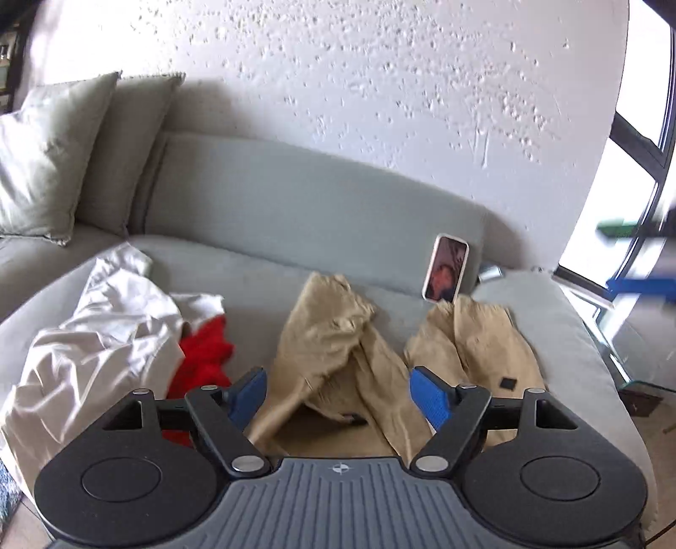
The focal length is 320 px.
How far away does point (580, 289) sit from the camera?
932 mm

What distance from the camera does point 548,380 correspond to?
444 millimetres

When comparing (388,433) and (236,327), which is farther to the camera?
(236,327)

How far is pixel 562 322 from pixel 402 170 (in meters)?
0.55

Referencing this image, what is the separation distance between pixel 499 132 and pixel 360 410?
783 millimetres

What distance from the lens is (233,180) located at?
69.5 centimetres

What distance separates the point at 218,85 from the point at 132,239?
1.609 ft

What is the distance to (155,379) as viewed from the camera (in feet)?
0.74

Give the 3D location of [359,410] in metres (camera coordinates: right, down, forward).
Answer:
(0.022, 0.141, 0.375)

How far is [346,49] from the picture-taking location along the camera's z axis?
0.62m

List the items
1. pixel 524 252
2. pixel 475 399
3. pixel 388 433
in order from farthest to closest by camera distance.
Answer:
pixel 524 252 → pixel 388 433 → pixel 475 399

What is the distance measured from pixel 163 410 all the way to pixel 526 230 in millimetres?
982

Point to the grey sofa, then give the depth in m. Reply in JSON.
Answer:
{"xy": [295, 202], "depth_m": 0.704}

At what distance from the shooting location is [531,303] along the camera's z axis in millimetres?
624

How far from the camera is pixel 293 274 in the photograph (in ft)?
2.13

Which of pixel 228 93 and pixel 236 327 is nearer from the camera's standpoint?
pixel 236 327

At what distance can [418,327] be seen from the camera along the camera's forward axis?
0.60 metres

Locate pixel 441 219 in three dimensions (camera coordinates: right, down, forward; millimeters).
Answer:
(240, -190, 711)

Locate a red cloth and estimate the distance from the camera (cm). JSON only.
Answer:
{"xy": [203, 359], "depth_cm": 28.6}

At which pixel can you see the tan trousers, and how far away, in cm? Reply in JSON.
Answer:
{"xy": [359, 338], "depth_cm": 51.9}
